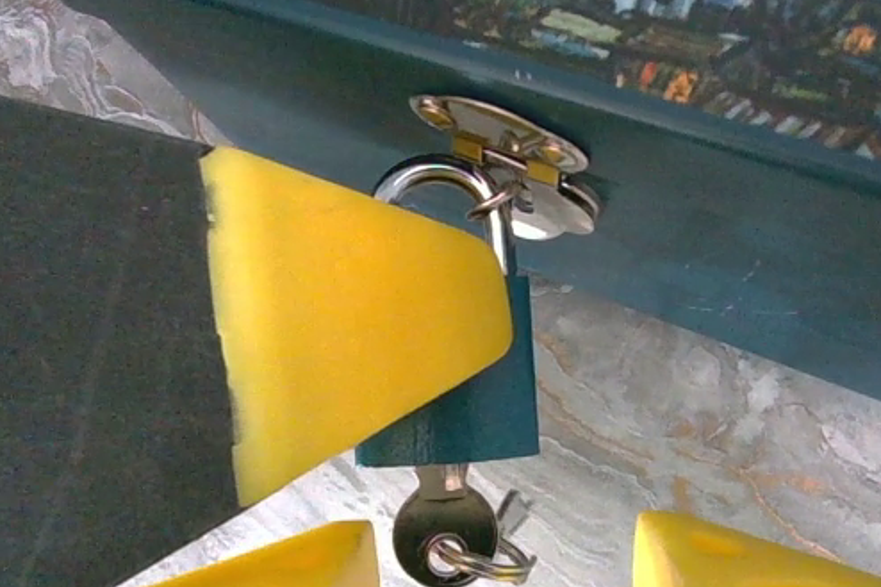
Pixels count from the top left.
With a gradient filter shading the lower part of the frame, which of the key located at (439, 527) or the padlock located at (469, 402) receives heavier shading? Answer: the key
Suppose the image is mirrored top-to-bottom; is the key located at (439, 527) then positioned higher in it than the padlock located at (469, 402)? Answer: yes
